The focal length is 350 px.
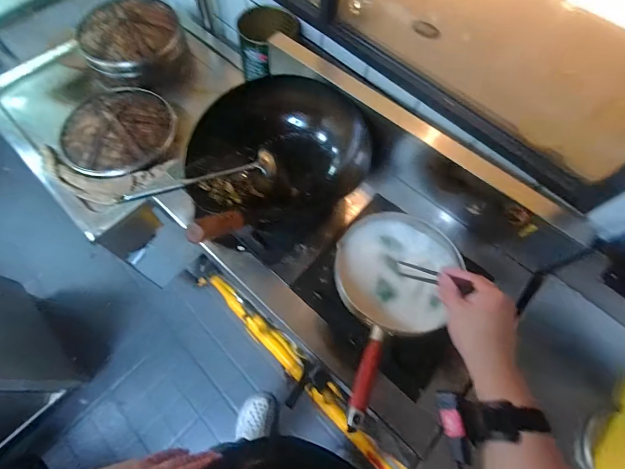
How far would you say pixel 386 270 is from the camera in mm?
663

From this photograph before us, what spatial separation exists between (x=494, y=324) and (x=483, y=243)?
431 mm

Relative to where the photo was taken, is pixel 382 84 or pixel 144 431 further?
pixel 144 431

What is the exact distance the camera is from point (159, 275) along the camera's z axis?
3.553 ft

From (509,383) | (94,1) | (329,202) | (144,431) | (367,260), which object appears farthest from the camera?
(144,431)

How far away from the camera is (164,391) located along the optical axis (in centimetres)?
135.2

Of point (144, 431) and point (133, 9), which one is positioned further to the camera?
point (144, 431)

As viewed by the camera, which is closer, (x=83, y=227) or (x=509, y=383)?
(x=509, y=383)

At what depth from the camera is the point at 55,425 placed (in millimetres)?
1225

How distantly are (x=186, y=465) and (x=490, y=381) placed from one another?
39.1 centimetres

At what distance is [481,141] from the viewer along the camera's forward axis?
75.1cm

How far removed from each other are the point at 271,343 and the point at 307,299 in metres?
0.630

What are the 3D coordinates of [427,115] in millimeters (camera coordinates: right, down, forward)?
(257, -267, 778)

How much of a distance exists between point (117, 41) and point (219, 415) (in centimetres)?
125.1

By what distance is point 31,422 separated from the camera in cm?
116.8

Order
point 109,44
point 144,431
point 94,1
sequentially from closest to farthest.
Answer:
point 109,44
point 94,1
point 144,431

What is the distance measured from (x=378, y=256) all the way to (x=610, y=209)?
402mm

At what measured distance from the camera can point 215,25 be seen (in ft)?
3.476

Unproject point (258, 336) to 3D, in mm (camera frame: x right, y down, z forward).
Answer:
(-193, 355, 1254)

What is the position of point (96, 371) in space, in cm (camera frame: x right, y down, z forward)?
(-83.8, 52.8, 136.3)

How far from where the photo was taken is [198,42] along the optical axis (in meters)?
1.071

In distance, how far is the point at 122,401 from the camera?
1.302 meters

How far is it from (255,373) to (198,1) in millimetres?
1256
